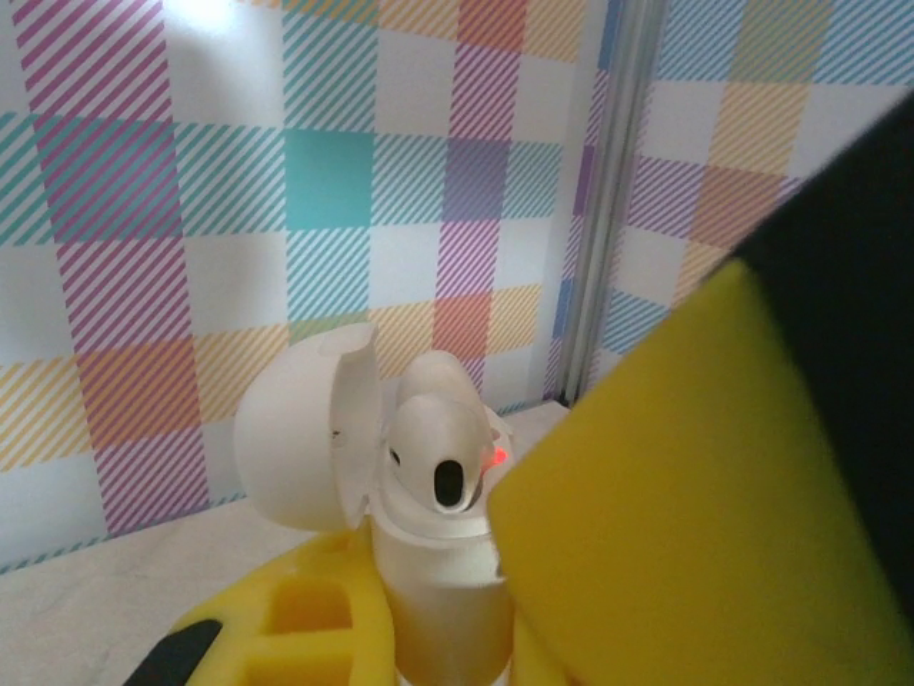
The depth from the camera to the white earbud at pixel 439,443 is 65 millimeters.
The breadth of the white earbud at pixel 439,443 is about 12 millimeters.
